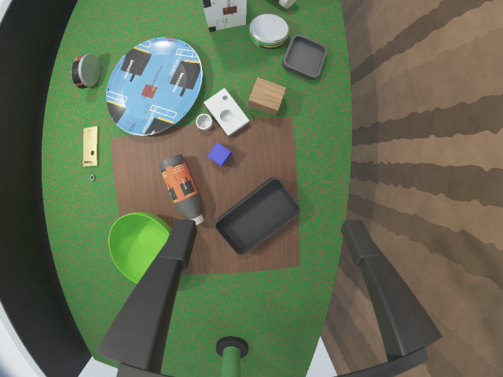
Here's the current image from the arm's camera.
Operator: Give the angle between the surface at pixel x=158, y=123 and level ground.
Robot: About 24°
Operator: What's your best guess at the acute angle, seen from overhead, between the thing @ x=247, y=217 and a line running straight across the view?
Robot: About 38°
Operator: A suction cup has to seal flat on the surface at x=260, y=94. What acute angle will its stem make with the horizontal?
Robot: About 90°
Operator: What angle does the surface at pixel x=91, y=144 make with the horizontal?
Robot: About 0°
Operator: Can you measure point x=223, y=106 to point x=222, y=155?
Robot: About 9.9cm
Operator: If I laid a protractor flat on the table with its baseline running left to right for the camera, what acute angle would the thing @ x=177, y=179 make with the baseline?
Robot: About 68°
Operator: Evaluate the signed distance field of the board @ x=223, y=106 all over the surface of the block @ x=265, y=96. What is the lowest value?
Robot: About 1.8cm
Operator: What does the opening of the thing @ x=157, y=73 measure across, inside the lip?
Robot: About 22.4cm
